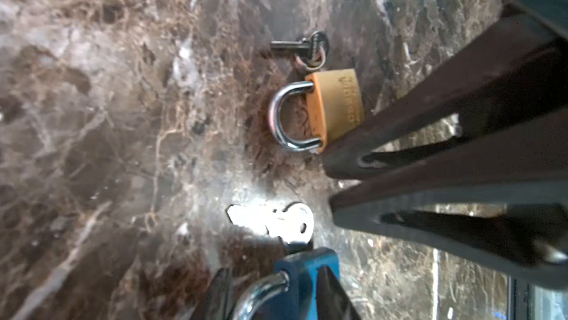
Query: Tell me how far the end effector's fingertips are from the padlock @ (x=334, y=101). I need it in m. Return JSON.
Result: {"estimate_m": 0.076}
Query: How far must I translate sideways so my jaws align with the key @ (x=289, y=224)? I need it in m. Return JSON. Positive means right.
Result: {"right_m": 0.009}
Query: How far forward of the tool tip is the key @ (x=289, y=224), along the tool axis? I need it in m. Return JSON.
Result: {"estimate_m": 0.028}
